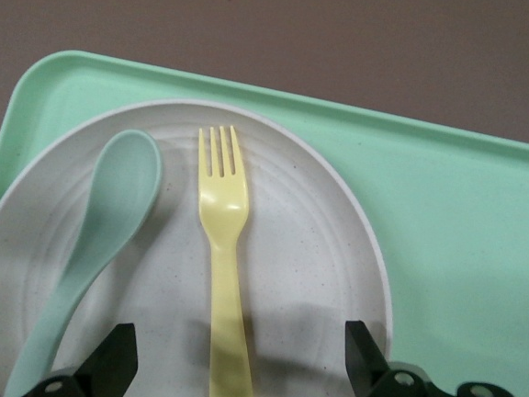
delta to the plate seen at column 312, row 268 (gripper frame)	34 millimeters right, 25 millimeters up, 11 millimeters forward
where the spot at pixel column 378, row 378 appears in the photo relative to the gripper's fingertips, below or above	below
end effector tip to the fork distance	68 millimeters
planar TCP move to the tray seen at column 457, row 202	107 millimeters right, 56 millimeters up
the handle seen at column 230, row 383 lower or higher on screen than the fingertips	lower
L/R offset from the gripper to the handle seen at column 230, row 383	5 millimeters left
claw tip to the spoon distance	95 millimeters
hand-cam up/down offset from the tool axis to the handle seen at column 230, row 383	26 millimeters down
